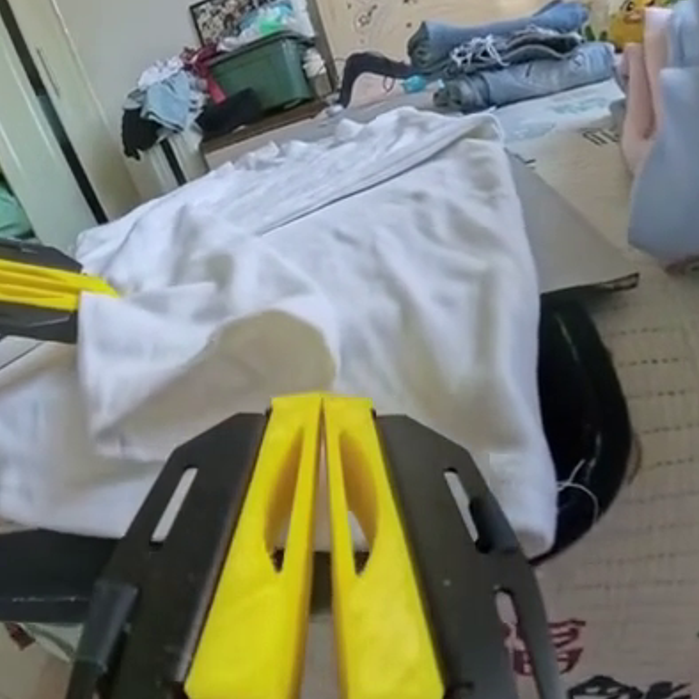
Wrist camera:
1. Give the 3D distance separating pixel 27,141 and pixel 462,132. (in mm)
Roughly 3022 mm in a straight line.
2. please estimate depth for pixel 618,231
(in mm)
About 292 mm.
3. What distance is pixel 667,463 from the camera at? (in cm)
Depth: 20.8 cm.
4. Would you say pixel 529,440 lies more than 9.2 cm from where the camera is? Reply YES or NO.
YES
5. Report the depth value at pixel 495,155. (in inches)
Approximately 16.3 in.
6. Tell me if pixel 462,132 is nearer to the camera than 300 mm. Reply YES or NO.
NO
